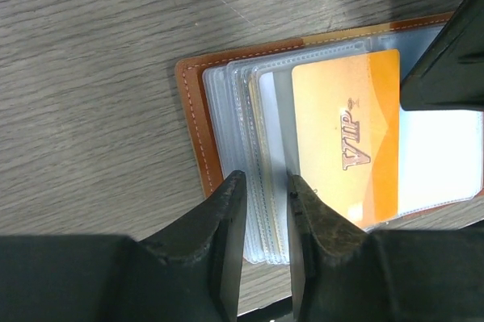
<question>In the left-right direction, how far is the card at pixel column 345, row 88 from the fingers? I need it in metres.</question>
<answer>About 0.034 m to the right, I think.</answer>
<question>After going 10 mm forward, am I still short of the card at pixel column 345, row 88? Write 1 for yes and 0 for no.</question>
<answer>1</answer>
